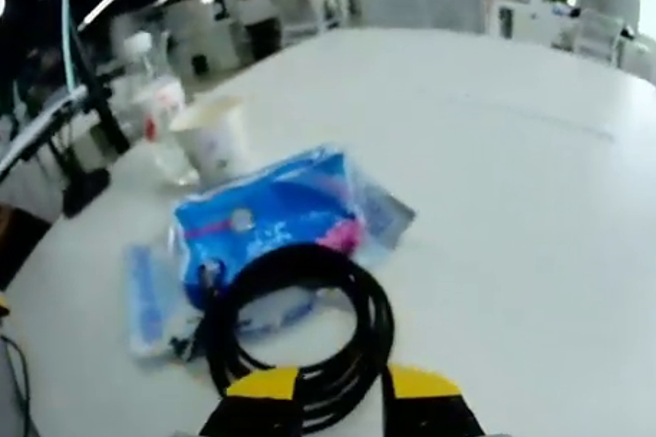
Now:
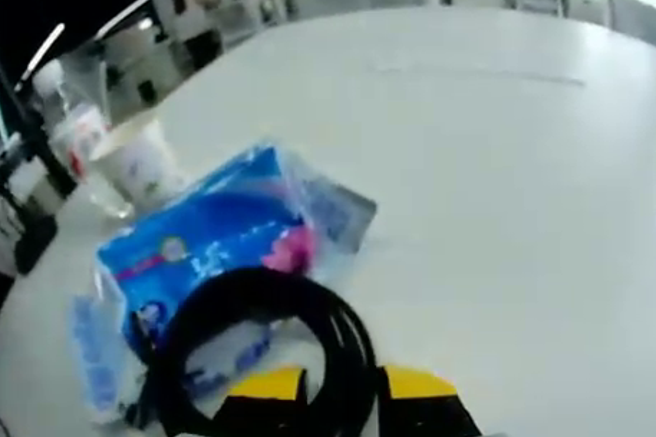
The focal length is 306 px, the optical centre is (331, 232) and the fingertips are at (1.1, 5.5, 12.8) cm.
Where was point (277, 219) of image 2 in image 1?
[333, 211]
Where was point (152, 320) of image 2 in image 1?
[215, 274]
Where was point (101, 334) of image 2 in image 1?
[156, 280]
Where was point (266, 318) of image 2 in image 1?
[313, 286]
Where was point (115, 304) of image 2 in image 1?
[179, 256]
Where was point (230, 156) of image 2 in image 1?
[296, 151]
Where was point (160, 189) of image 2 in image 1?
[229, 167]
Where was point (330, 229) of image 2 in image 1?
[374, 227]
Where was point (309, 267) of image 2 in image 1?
[354, 252]
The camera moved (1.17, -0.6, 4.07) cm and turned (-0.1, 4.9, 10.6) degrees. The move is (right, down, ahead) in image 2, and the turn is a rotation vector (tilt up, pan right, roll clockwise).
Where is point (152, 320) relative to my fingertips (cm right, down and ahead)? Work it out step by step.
Match in image 1: (215, 274)
Lens distortion: too large to triangulate
Depth by eye ≈ 14.2 cm
Right of the camera ≈ -9.8 cm
Down from the camera ≈ 4.8 cm
Offset = (right, down, depth) - fingertips = (-9.8, 4.8, 14.2) - (1.1, 5.5, 12.8) = (-10.9, -0.7, 1.4) cm
Between the fingers? no
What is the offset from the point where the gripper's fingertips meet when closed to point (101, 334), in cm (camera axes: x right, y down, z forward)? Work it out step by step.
Match in image 1: (156, 280)
Lens distortion: too large to triangulate
Depth by eye ≈ 14.9 cm
Right of the camera ≈ -15.0 cm
Down from the camera ≈ 6.7 cm
Offset = (right, down, depth) - fingertips = (-15.0, 6.7, 14.9) - (1.1, 5.5, 12.8) = (-16.1, 1.2, 2.1) cm
Between the fingers? no
